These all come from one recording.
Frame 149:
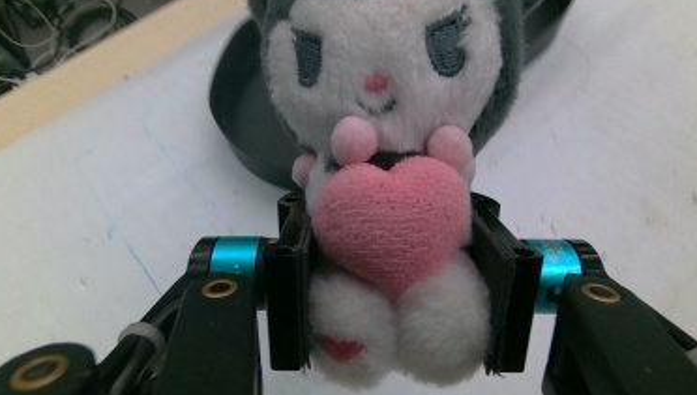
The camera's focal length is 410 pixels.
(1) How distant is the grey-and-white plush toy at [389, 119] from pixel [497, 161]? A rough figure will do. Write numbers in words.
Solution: Twenty centimetres.
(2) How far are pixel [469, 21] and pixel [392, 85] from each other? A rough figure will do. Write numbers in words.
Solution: Two centimetres.
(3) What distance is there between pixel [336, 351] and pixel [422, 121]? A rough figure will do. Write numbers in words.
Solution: Five centimetres.
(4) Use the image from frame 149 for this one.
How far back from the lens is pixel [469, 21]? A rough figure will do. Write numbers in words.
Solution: Eight centimetres.
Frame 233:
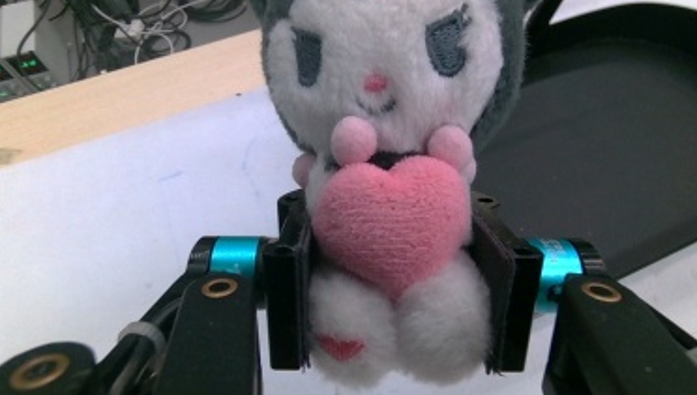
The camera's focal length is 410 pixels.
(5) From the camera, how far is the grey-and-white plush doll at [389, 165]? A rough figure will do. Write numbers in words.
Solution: Nine centimetres.
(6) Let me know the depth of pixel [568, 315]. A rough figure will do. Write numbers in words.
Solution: Seven centimetres.
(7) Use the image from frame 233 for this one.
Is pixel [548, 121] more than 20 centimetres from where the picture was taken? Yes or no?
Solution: Yes.
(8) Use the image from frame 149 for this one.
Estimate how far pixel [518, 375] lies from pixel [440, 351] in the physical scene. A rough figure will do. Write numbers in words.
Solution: Sixteen centimetres.
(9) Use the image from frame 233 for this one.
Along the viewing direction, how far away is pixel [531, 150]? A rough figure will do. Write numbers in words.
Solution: Twenty-five centimetres.
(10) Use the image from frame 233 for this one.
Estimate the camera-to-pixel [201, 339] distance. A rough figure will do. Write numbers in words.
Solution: Six centimetres.
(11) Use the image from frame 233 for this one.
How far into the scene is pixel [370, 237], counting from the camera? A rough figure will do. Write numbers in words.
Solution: Eight centimetres.
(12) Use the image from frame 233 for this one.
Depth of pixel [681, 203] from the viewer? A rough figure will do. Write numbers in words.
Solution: Twenty-three centimetres.
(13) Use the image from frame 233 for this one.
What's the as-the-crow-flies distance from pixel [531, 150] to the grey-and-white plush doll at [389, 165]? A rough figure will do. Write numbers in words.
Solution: Nineteen centimetres.
